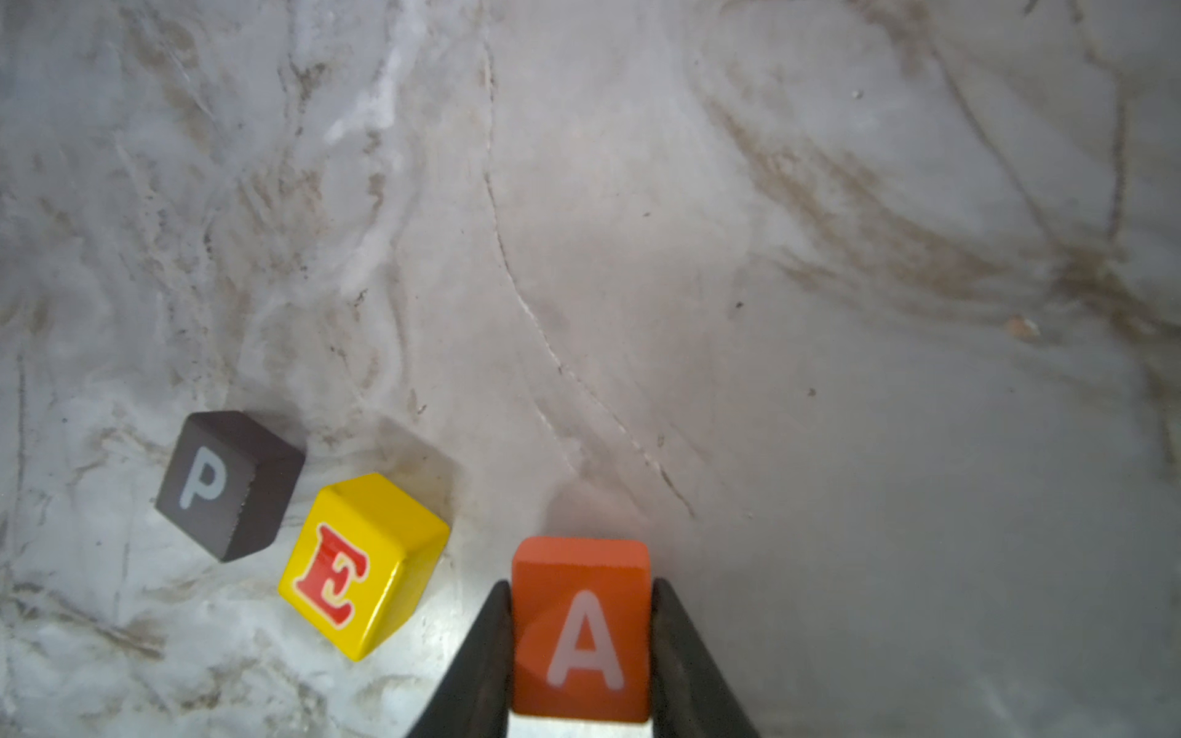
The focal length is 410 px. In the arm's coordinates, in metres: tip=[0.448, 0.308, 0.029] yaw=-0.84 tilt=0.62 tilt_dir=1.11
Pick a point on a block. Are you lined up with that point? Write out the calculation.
Block: at (581, 629)
Spot straight below the gripper: (584, 602)
Gap right in the image ~ 0.002 m
Gap up in the image ~ -0.001 m
Image right, in the arm's axes = (cos(yaw), sin(yaw)) = (cos(-0.84), sin(-0.84)) = (0.667, -0.745)
Image up, in the arm's axes = (-sin(yaw), cos(yaw)) = (0.745, 0.667)
Move = gap right * image right + gap up * image up = 0.002 * (0.667, -0.745) + (-0.001) * (0.745, 0.667) = (0.001, -0.002) m
New position = tip + move = (0.448, 0.308) + (0.001, -0.002) = (0.449, 0.306) m
Length of the move = sqrt(0.001**2 + (-0.002)**2) = 0.002 m
Lined up (within 0.02 m)? 0.002 < 0.02, so yes
